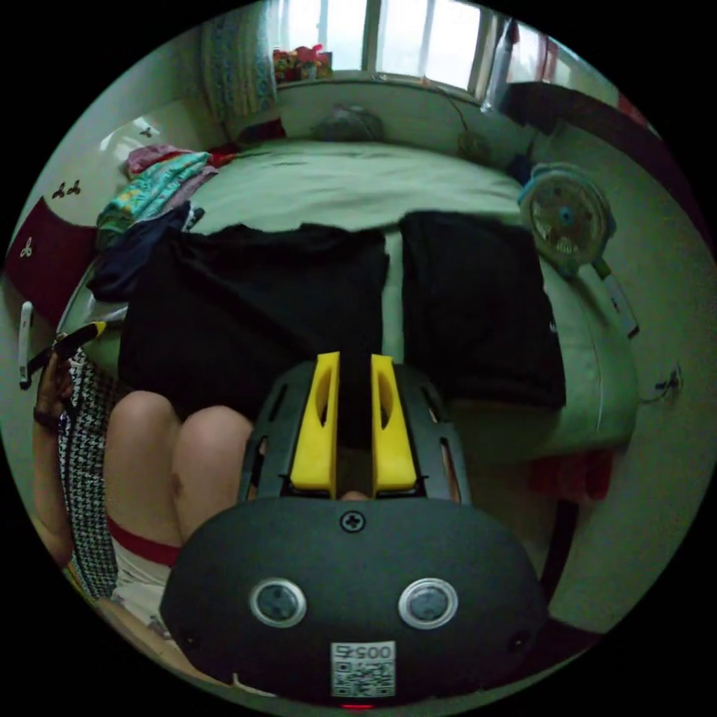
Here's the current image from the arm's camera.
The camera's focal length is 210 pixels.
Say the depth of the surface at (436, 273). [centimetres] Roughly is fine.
27 cm
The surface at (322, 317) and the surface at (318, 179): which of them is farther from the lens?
the surface at (318, 179)
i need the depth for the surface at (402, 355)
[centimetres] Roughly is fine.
29 cm
